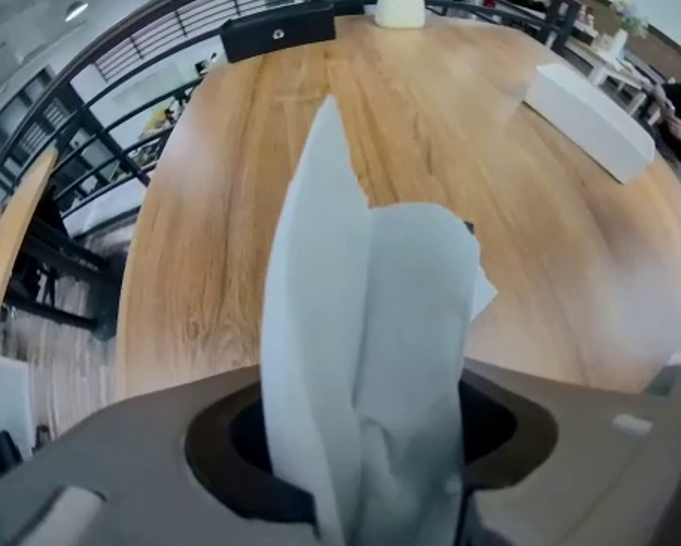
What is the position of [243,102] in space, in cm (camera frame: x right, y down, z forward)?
(-16.4, -26.5, 29.4)

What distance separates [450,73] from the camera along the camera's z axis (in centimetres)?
26.8

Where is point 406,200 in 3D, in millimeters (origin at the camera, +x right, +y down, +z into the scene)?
(60, -67, 197)

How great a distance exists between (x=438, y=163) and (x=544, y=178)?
0.135 meters

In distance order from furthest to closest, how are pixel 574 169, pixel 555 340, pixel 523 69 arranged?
pixel 523 69
pixel 574 169
pixel 555 340

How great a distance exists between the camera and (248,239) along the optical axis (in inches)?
8.11

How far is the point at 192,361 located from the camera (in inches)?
7.01

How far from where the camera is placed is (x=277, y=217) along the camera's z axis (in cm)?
20.9

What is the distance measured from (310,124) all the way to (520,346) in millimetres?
325

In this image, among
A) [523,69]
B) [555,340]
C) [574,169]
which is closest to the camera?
[555,340]

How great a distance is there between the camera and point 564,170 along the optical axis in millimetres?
184

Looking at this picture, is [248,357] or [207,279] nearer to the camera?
[248,357]

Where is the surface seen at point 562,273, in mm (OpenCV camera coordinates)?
(205, 6, 152)

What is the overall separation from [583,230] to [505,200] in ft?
0.337

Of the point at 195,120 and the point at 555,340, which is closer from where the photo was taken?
the point at 555,340

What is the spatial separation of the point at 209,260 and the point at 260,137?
6.53 inches

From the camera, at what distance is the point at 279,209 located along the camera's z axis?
0.212 metres

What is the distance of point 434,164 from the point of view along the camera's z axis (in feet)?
0.677

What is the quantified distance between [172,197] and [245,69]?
0.332 metres

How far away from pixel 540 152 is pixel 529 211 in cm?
11.2

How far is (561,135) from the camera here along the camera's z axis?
0.202m

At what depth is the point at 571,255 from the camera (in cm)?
15.4
